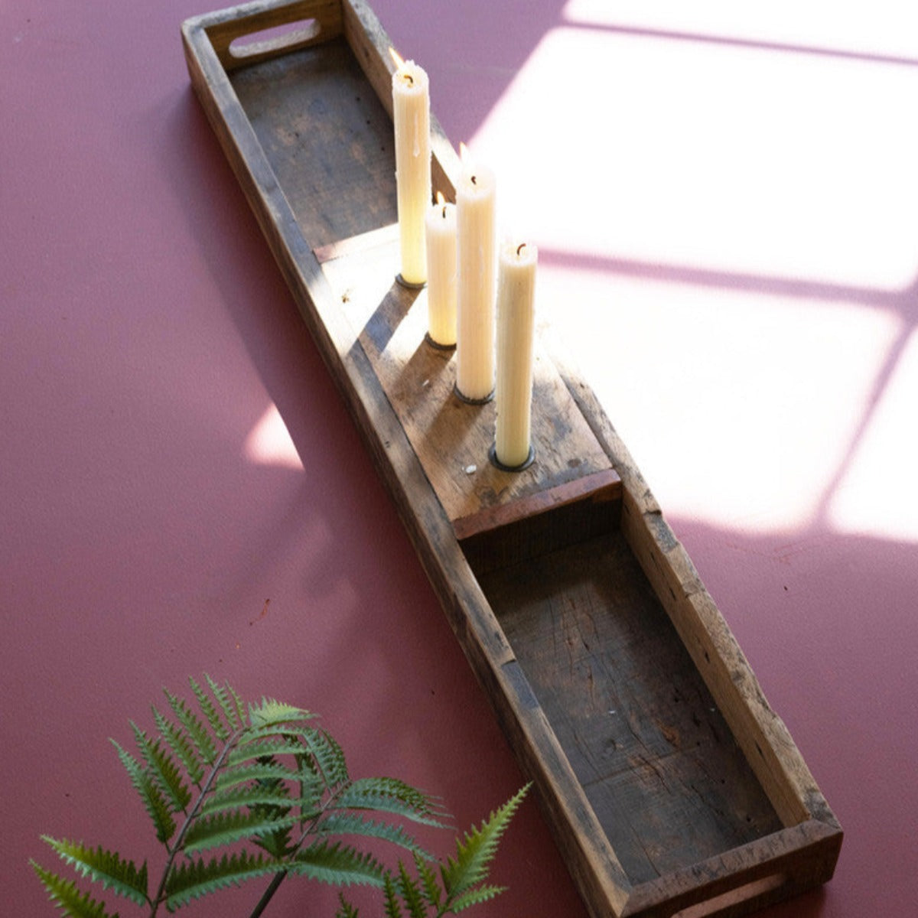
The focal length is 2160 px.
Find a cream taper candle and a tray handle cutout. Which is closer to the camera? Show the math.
Cream taper candle: pixel (474, 281), depth ≈ 135.1 cm
Tray handle cutout: pixel (275, 40), depth ≈ 173.5 cm
Comparison: 135.1 < 173.5
Closer: cream taper candle
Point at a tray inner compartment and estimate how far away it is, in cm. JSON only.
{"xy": [623, 697], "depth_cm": 134.7}
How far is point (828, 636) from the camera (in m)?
1.400
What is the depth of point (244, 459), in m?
1.506
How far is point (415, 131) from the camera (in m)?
1.423
